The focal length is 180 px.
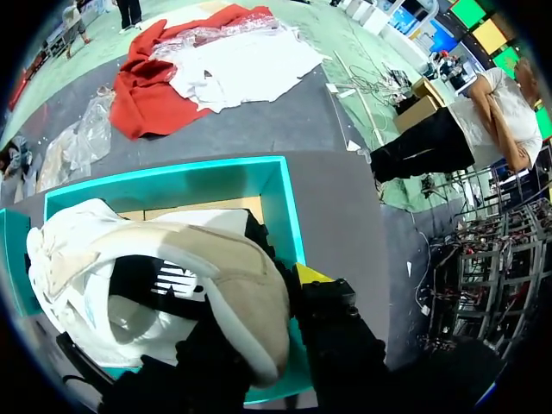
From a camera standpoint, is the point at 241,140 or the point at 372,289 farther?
the point at 241,140

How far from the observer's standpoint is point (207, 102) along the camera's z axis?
3.767ft

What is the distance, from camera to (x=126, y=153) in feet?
3.06

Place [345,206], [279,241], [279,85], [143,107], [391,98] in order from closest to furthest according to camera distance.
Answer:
[279,241], [345,206], [143,107], [279,85], [391,98]

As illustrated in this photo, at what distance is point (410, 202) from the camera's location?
1473mm

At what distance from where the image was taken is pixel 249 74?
4.085ft

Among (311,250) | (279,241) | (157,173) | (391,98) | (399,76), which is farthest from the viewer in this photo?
(399,76)

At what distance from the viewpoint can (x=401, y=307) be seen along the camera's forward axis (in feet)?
4.05

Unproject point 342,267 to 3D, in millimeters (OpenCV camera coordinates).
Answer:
(127, 140, 337)

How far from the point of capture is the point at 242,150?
1.16 m

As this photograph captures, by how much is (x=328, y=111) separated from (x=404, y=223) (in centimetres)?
123.6

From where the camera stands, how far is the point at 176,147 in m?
1.05

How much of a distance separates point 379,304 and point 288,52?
6.620 ft

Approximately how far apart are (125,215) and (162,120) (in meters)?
1.14

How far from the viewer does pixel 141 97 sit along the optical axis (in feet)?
3.26

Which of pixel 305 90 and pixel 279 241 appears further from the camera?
pixel 305 90

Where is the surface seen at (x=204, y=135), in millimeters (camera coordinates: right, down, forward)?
(-509, -425, 1116)

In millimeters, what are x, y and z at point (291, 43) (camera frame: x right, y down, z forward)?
(124, -1632, 1412)

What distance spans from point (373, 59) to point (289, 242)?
342.9 cm

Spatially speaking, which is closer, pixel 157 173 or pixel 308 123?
pixel 157 173

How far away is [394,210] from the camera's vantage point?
138.6 centimetres

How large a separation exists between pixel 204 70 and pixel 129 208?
147.5 centimetres

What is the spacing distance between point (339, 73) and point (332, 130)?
3.063ft
